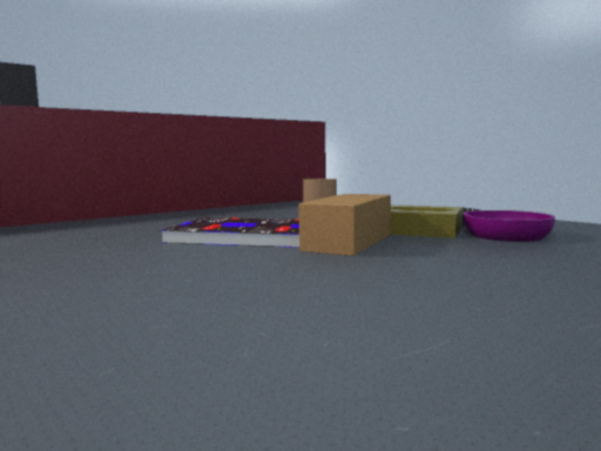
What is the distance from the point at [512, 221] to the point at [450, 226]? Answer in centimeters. 9.7
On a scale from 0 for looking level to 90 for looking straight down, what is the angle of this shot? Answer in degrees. 8
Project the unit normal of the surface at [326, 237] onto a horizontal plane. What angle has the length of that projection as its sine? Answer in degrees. 90
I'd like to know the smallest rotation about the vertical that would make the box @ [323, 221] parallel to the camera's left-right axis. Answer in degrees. 64
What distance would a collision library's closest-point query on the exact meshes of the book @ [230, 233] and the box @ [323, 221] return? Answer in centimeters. 0.7
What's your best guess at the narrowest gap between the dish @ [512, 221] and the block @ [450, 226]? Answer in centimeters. 0.7
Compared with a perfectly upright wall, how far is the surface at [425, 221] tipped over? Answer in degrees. 0
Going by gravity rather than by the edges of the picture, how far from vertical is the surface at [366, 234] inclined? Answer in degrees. 0
